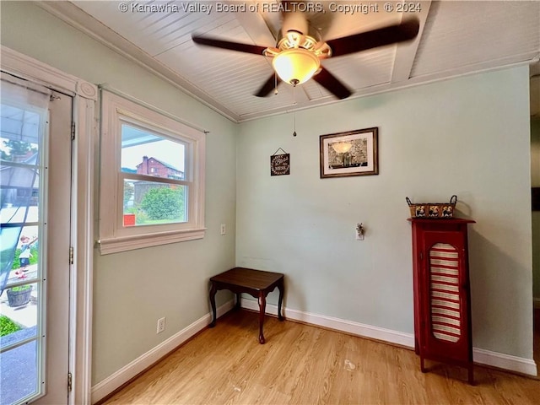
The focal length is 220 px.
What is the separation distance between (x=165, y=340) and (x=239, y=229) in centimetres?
138

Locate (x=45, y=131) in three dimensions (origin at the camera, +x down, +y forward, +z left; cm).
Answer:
(-41, 127, 129)

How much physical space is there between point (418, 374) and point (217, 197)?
2.43 meters

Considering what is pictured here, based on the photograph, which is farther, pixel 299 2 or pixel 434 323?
pixel 434 323

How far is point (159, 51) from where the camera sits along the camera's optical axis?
5.42ft

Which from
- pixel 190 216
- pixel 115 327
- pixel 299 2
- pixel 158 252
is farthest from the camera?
pixel 190 216

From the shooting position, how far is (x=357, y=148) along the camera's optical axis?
89.4 inches

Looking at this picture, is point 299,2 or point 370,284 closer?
point 299,2

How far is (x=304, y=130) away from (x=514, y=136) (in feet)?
5.77

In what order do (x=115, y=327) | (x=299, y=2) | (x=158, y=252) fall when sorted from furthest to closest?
(x=158, y=252)
(x=115, y=327)
(x=299, y=2)

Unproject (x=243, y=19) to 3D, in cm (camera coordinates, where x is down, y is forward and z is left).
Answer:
(-110, 134, 16)

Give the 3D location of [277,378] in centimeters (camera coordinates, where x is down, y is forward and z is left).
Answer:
(135, 170, -6)

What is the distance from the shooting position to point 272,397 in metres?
1.53

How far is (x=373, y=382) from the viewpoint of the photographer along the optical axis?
5.41 feet

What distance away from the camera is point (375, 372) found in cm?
175

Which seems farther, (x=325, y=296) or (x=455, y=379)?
(x=325, y=296)

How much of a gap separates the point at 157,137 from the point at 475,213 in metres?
2.82

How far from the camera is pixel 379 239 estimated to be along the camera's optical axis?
7.11 feet

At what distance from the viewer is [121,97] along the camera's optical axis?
1.64m

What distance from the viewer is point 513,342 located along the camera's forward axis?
5.79 ft

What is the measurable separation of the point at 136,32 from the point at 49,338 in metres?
1.98

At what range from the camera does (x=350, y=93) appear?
163cm

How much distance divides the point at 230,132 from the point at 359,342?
2.72 m
